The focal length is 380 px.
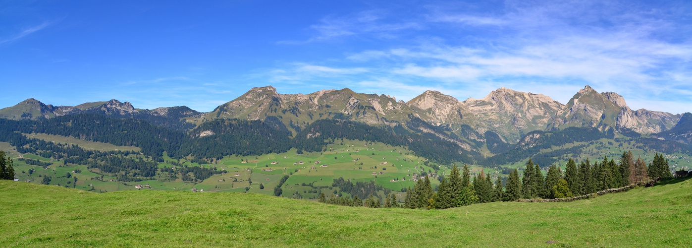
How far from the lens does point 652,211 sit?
37.9 m

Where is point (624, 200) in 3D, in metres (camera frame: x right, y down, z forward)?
(42.09, 11.55, 56.66)

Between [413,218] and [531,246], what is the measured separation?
18.8 metres

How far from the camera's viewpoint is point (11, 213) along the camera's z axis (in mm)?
46062

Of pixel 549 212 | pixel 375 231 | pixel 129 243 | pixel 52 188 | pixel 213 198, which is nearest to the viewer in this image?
pixel 129 243

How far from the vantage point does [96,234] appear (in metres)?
34.0

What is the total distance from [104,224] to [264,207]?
19074mm

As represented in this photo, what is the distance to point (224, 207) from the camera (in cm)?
4859

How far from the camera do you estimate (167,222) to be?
39.9 meters

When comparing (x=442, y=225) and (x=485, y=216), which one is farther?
(x=485, y=216)

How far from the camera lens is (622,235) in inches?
1193

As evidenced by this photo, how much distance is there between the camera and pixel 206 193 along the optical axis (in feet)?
217

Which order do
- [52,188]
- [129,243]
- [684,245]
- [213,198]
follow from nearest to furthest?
[684,245], [129,243], [213,198], [52,188]

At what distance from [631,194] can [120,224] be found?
79.2m

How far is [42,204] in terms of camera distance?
54188mm

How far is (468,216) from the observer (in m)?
50.7

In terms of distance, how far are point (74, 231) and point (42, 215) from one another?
13.6 m

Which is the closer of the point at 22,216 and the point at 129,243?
the point at 129,243

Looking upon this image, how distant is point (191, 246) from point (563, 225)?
34.8 metres

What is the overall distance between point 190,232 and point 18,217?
22285 mm

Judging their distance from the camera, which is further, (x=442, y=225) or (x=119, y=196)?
(x=119, y=196)

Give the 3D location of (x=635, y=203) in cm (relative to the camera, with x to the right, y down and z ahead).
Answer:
(3925, 1077, 5084)

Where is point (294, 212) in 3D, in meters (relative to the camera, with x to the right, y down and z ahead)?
(-6.66, 11.54, 49.00)
